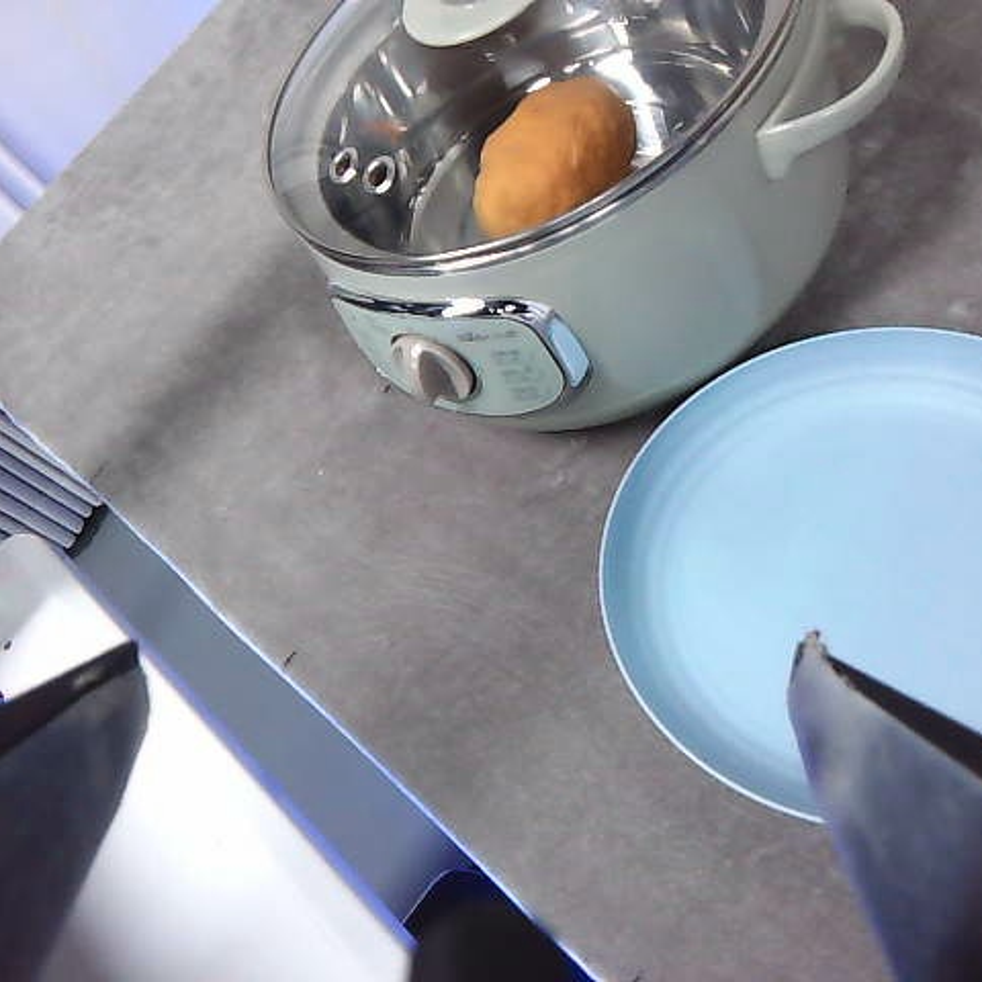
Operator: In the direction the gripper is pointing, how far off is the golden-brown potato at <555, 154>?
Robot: Still 31.1cm.
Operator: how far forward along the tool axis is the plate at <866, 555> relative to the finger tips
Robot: It's 21.3cm.
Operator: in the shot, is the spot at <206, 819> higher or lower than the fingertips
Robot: The spot at <206, 819> is lower in the shot.
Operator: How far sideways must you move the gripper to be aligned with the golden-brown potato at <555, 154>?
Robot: 3.7cm right, more or less.
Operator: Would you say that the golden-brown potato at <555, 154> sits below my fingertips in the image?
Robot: No.
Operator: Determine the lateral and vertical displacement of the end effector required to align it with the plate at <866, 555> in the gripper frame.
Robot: It's 15.5cm right and 8.3cm down in the gripper's frame.
